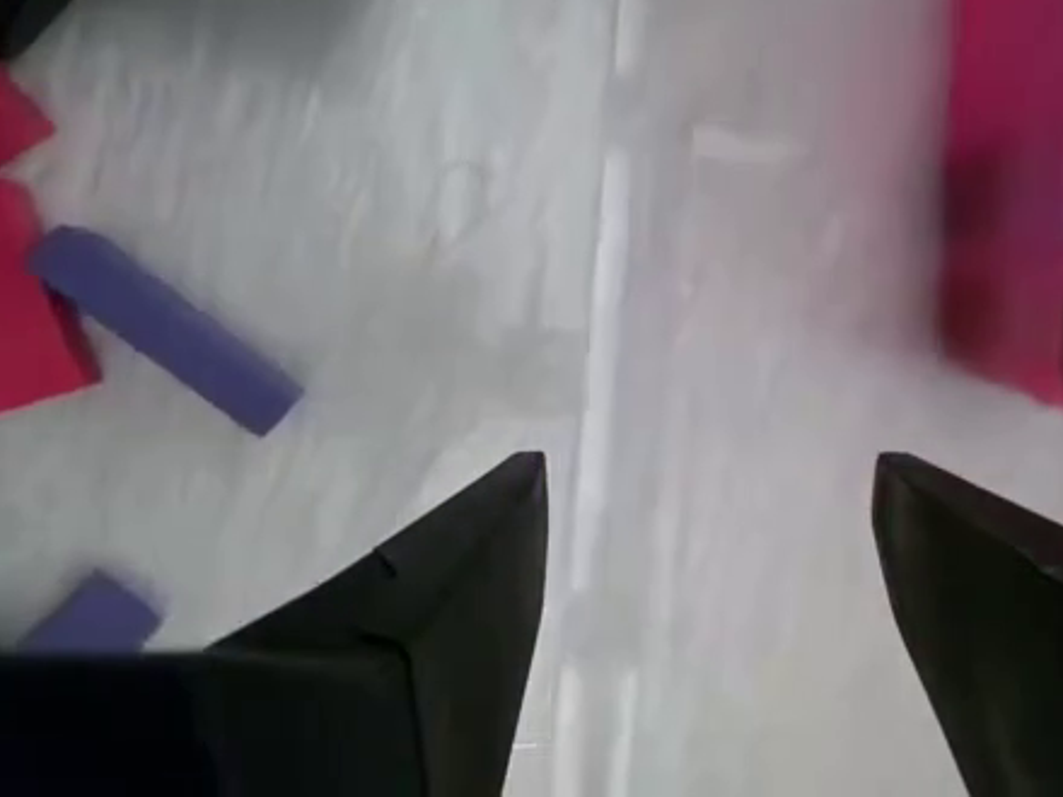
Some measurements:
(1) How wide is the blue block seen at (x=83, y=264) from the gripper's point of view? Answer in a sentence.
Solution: The real-world width of the blue block seen at (x=83, y=264) is close to 1.9 centimetres.
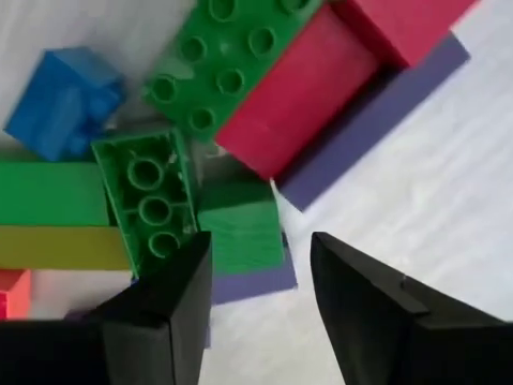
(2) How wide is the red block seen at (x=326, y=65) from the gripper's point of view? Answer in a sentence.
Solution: The real-world width of the red block seen at (x=326, y=65) is close to 2.8 centimetres.
